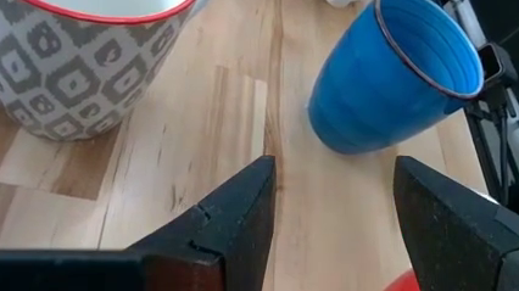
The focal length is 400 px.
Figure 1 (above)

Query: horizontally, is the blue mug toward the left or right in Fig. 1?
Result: right
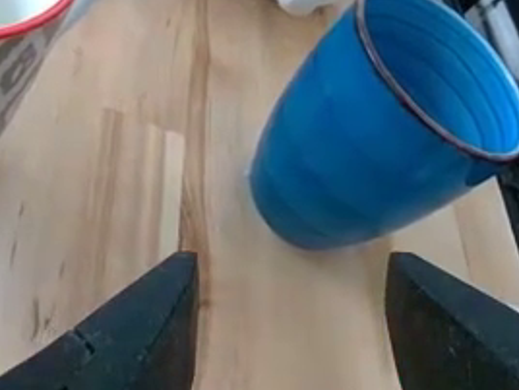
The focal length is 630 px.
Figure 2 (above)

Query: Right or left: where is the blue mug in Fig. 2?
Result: right
